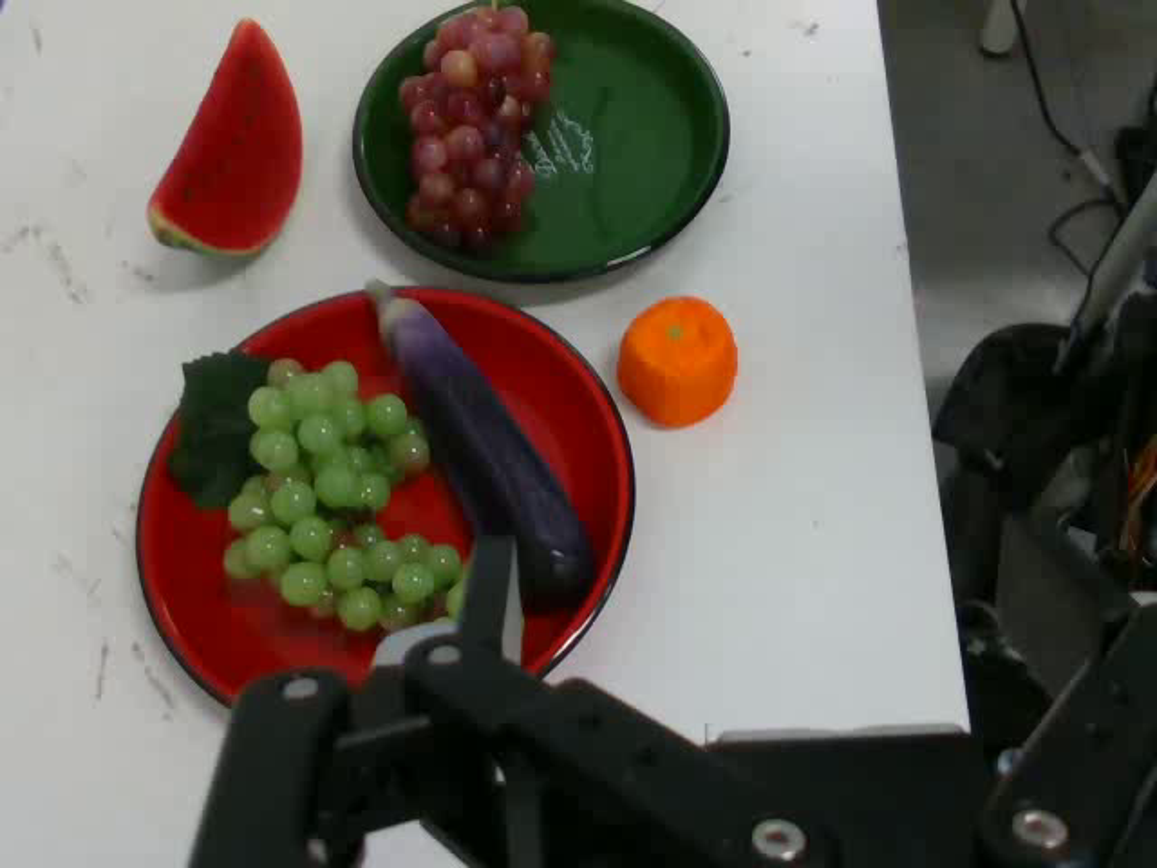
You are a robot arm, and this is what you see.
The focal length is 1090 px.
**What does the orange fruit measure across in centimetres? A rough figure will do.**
The estimated width of the orange fruit is 6 centimetres.

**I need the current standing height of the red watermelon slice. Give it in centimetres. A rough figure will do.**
As it sits, the red watermelon slice is 11 centimetres tall.

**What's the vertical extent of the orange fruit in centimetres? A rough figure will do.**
As it sits, the orange fruit is 5 centimetres tall.

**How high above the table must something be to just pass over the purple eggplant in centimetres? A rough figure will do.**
The top of the purple eggplant is 5 centimetres above the table.

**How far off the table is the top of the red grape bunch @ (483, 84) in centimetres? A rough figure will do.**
The top of the red grape bunch @ (483, 84) is 7 centimetres above the table.

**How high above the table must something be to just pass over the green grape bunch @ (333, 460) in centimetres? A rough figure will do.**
Measured up from the table, the highest point of the green grape bunch @ (333, 460) is at 8 centimetres.

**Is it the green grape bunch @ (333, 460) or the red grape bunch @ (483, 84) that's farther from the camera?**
Between the green grape bunch @ (333, 460) and the red grape bunch @ (483, 84), the one lying at greater depth is the red grape bunch.

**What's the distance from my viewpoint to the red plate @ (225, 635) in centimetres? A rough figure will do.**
By my estimate, the red plate @ (225, 635) is 53 centimetres from the camera.

